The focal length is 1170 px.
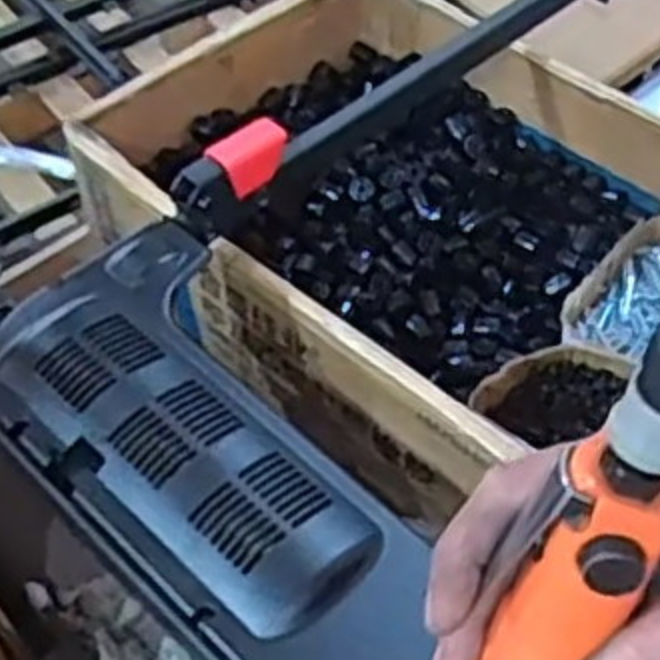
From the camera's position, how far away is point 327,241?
38.59 inches

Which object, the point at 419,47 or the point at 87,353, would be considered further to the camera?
the point at 419,47

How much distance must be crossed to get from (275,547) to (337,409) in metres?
0.23

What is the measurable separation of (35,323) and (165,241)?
10.2 centimetres

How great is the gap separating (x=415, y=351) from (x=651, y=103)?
37.8 cm

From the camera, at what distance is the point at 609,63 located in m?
1.20

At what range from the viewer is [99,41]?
2363 mm

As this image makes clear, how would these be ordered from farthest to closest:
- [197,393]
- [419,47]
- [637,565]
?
1. [419,47]
2. [197,393]
3. [637,565]

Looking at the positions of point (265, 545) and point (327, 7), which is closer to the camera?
point (265, 545)

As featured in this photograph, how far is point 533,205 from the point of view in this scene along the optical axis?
100.1 cm

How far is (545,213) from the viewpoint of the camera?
1.00 metres

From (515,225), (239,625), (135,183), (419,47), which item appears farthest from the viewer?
(419,47)

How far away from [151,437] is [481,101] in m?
0.55

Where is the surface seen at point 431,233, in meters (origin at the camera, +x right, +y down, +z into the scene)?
(0.086, -0.083, 0.994)

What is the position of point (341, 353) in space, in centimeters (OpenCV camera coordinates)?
(0.8, 1.5, 78.8)

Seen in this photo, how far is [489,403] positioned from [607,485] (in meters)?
0.53

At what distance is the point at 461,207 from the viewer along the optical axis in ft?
3.30

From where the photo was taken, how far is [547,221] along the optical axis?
99.6 centimetres

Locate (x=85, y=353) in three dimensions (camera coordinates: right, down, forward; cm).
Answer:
(-14.3, 1.3, 70.1)

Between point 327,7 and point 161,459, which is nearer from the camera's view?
point 161,459

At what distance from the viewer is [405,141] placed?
104.1 centimetres

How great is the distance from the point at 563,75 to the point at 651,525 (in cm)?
68.8

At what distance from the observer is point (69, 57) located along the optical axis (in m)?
2.29
